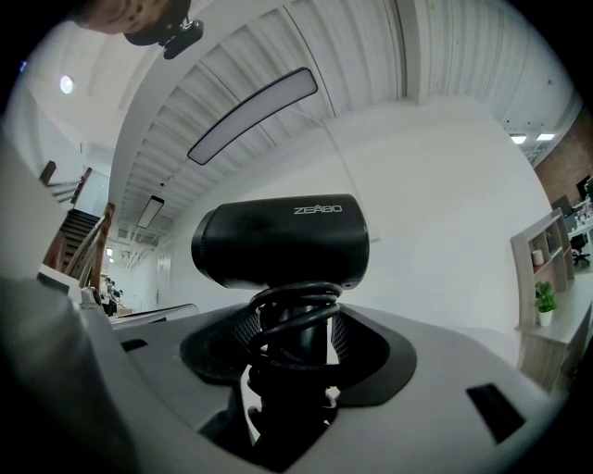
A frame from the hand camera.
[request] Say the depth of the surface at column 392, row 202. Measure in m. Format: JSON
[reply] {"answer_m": 0.78}
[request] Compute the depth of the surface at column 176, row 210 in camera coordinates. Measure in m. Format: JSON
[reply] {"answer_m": 2.30}
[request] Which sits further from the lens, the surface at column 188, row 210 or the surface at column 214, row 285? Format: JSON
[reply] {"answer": "surface at column 188, row 210"}
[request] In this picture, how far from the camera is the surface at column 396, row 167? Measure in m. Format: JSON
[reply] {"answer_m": 0.81}
